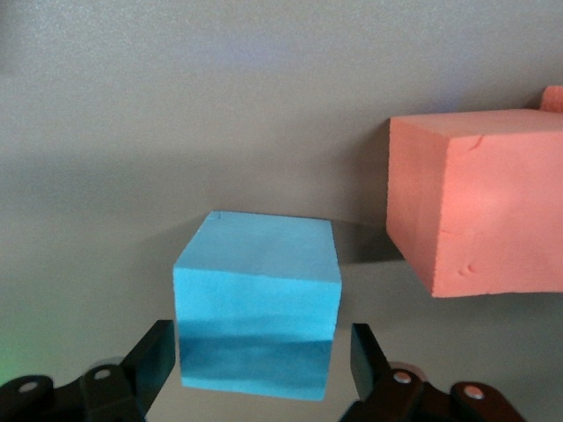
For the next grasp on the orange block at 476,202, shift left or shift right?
From what I can see, right.
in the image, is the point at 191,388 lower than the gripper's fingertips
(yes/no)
Yes.
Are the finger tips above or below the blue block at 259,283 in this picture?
The finger tips appear below the blue block at 259,283 in the picture.
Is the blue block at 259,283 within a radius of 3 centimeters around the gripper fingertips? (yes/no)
no
